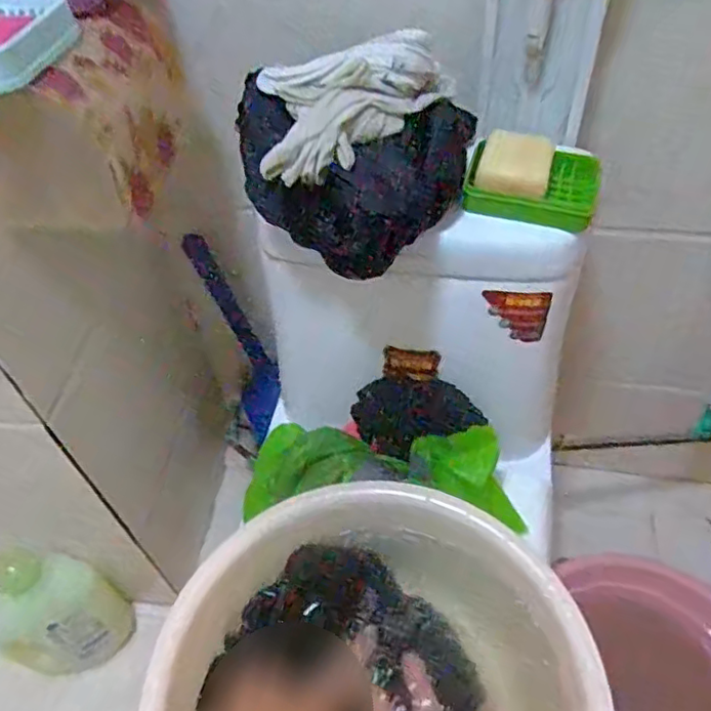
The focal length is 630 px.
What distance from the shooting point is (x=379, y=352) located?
69.0 cm

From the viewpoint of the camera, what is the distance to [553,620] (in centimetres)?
53.0

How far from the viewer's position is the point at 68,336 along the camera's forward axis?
710 millimetres

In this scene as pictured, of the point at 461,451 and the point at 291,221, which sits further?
the point at 461,451

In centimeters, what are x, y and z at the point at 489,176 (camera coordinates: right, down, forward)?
(11.8, -15.8, 56.0)

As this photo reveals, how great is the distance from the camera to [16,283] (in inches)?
25.17

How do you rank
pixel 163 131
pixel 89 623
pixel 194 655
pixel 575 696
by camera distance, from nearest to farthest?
pixel 575 696
pixel 194 655
pixel 163 131
pixel 89 623

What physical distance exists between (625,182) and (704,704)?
0.767 metres

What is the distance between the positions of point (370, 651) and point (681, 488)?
0.922m

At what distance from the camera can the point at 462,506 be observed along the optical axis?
57.5 cm

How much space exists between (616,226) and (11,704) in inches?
42.57

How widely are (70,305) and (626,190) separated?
2.199 ft

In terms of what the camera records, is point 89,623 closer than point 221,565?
No

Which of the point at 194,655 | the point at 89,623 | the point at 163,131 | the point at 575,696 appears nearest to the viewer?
the point at 575,696

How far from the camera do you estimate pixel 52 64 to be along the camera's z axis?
503mm

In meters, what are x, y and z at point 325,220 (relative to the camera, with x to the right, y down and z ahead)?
(-0.025, -0.112, 0.529)

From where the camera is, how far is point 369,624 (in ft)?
1.877

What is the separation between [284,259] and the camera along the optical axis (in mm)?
629

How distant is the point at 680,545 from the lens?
3.977 feet

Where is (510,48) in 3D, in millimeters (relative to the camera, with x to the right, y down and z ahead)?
(154, -304, 629)

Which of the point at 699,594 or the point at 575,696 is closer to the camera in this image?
the point at 575,696

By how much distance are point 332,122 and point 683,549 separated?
1.107 m
